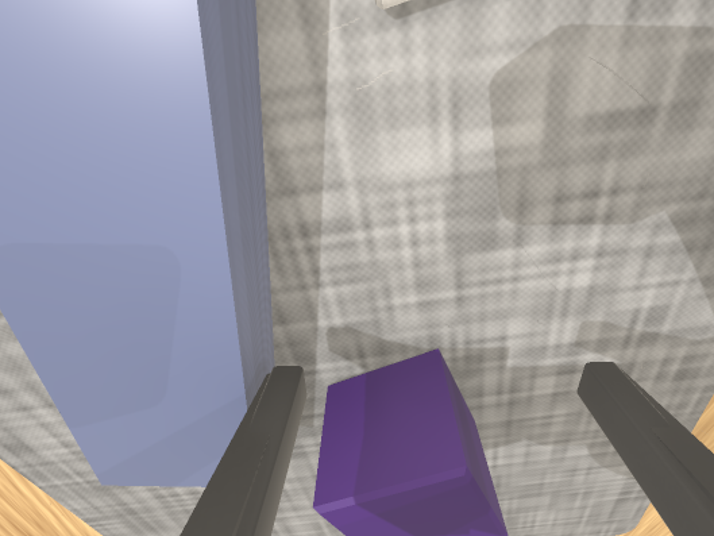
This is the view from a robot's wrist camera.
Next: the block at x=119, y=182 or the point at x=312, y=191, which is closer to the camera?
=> block at x=119, y=182
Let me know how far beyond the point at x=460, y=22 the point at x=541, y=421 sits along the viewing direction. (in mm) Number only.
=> 72
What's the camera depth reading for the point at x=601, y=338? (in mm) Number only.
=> 110
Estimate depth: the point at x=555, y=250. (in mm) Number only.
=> 92
